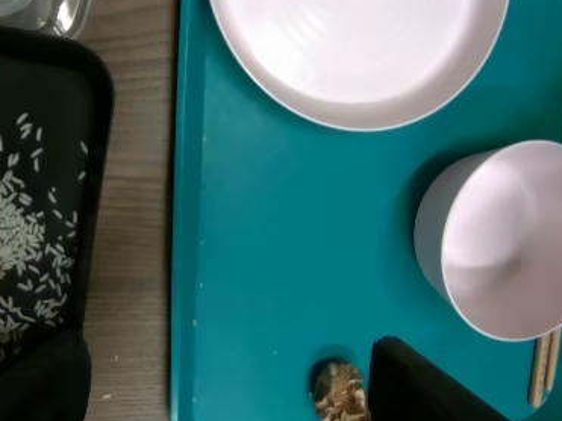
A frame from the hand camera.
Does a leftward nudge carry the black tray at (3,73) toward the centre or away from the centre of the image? away from the centre
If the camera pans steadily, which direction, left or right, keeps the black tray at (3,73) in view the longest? left
